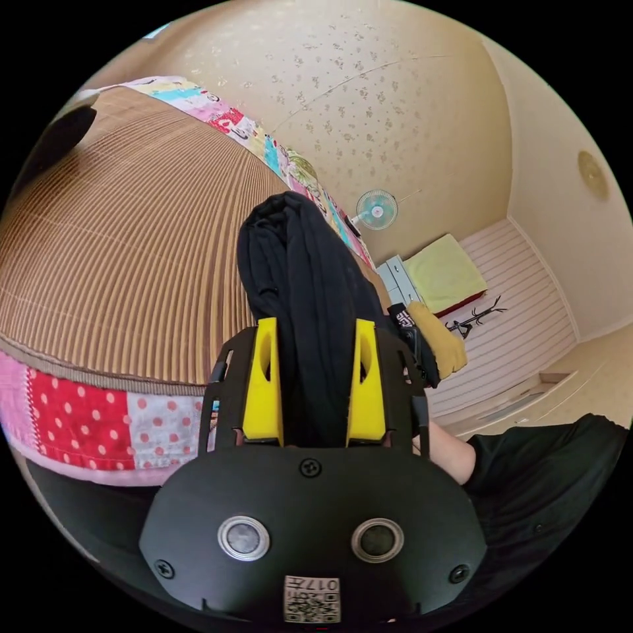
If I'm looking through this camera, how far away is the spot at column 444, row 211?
Around 2.014 metres.
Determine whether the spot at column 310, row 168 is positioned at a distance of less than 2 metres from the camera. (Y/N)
Y
